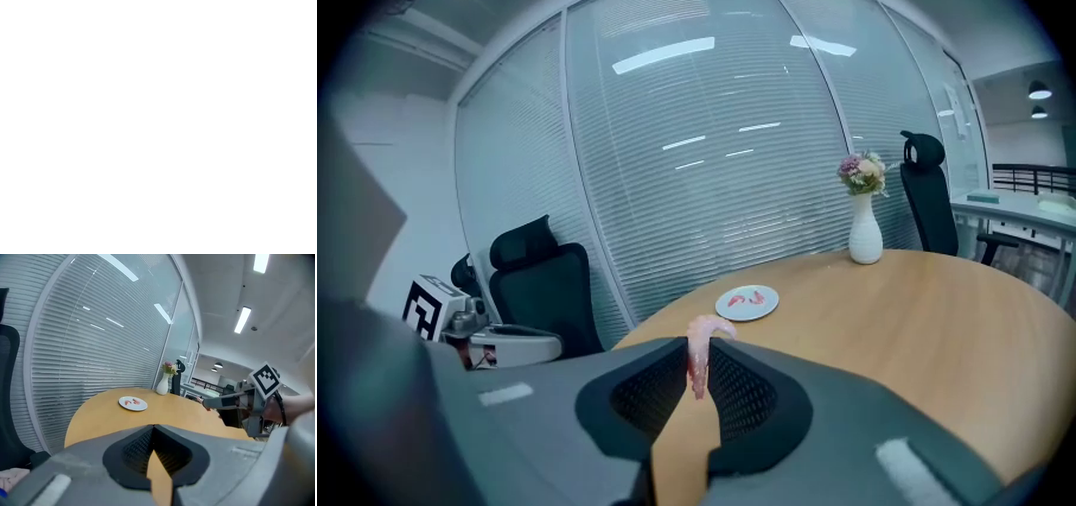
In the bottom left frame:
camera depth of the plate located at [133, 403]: 48cm.
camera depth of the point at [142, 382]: 92cm.
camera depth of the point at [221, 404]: 18cm.
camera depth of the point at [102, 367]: 50cm.
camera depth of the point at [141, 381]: 89cm.
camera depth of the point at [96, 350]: 42cm.
